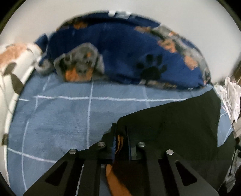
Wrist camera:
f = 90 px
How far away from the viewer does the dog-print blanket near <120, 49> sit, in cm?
Roughly 17.2 centimeters.
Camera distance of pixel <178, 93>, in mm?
The camera is 258 millimeters from pixel <178, 93>.
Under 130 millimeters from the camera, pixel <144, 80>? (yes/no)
No
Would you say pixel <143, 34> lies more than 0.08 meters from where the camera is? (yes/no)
Yes
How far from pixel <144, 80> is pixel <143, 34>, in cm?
Just about 12.1 centimeters.
